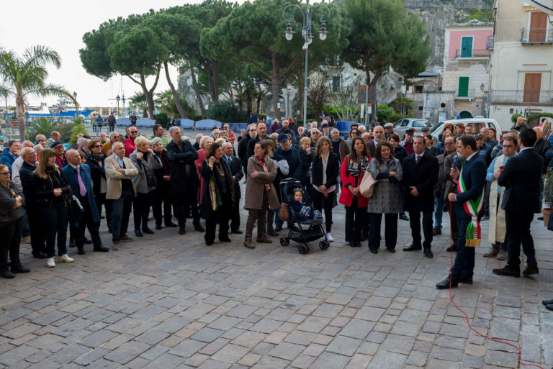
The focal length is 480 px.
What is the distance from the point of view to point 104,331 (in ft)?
16.1

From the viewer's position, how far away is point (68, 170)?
292 inches

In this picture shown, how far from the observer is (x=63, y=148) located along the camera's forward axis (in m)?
8.27

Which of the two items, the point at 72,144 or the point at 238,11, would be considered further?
the point at 238,11

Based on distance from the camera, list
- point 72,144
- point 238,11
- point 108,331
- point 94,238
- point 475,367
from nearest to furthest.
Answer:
1. point 475,367
2. point 108,331
3. point 94,238
4. point 72,144
5. point 238,11

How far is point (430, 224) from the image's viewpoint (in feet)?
23.9

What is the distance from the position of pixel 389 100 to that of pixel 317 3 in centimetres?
2745

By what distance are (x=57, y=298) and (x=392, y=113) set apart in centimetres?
4815

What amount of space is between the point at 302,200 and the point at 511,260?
3.23 m

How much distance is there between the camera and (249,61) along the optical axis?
33812mm

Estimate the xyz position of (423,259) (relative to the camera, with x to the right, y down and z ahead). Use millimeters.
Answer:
(2174, 1111, 7168)

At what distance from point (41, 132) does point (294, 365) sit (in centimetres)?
1570

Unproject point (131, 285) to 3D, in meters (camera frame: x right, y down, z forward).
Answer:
(-1.87, 1.31, 6.22)

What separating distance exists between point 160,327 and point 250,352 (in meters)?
1.10

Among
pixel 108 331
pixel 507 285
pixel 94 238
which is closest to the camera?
pixel 108 331

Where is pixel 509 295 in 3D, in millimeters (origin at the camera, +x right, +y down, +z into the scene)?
(2713, 1300, 5625)

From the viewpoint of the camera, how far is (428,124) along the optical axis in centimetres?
2867

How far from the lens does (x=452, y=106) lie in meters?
48.4

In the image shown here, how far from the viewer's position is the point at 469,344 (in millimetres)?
4453

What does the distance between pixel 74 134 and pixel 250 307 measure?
13.7 m

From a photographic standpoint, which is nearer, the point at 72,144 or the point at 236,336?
the point at 236,336

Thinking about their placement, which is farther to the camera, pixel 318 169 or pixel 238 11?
pixel 238 11

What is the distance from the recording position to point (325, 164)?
8.23 metres
